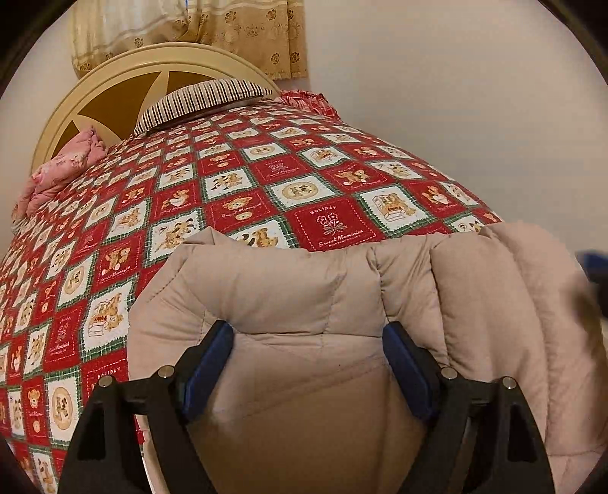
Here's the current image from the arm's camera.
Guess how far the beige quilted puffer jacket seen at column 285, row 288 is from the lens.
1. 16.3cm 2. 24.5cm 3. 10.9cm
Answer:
3. 10.9cm
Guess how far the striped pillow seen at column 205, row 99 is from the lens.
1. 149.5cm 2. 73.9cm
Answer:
2. 73.9cm
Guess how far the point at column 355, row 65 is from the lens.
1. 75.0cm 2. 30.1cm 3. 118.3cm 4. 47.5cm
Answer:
3. 118.3cm
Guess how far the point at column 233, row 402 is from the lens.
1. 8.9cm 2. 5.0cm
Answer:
1. 8.9cm
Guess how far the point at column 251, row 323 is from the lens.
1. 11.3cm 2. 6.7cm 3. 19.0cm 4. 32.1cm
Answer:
1. 11.3cm
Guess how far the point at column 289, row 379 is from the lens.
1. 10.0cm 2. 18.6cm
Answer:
1. 10.0cm
